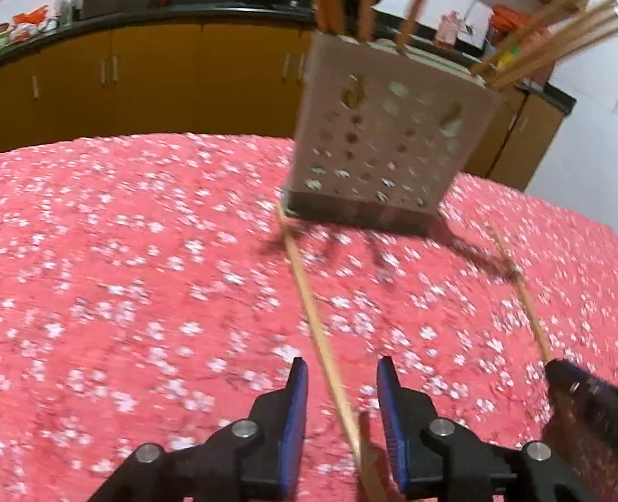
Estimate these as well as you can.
farther object (the surface at (253, 19) | the surface at (612, 361)) = the surface at (253, 19)
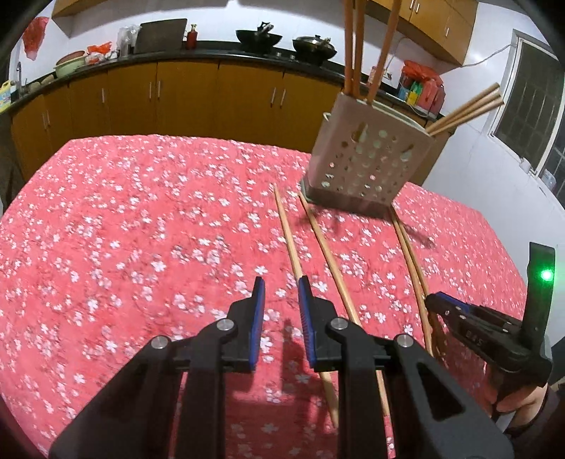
farther object (the surface at (445, 108) | the surface at (184, 99)) = the surface at (445, 108)
